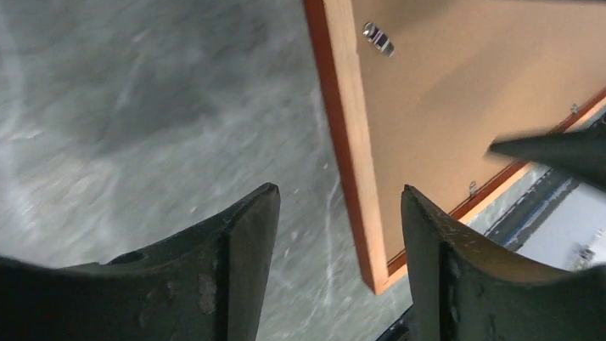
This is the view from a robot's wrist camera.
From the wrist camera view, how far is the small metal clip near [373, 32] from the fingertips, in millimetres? 90mm
